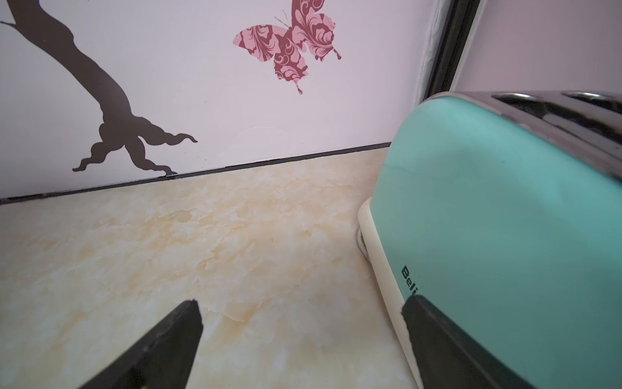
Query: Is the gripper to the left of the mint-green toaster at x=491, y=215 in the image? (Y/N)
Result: Y
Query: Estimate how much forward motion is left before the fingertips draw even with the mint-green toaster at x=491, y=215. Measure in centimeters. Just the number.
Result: 4.2
